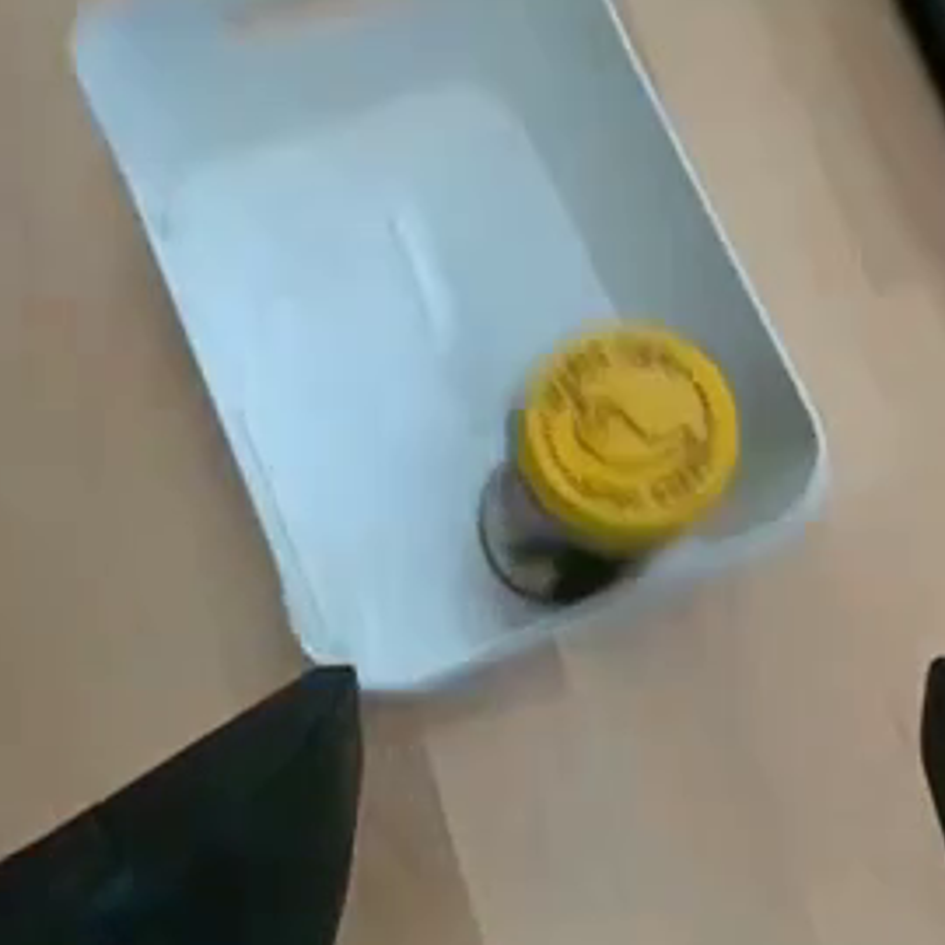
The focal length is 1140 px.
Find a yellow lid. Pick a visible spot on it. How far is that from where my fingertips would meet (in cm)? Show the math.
Where the fingertips would meet: at (634, 728), depth ≈ 10.9 cm
Yellow lid: at (631, 446), depth ≈ 24.6 cm
Ahead = object depth − fingertip depth = 24.6 − 10.9 = 13.7 cm
Right of the fingertips ≈ 1.3 cm
Down from the fingertips ≈ -3.8 cm
Total distance = √(ahead² + right² + down²) = √(13.7² + 1.3² + (-3.8)²) = 14.3 cm
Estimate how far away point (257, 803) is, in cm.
7.6
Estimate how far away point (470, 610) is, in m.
0.343
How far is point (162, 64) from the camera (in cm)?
30.3
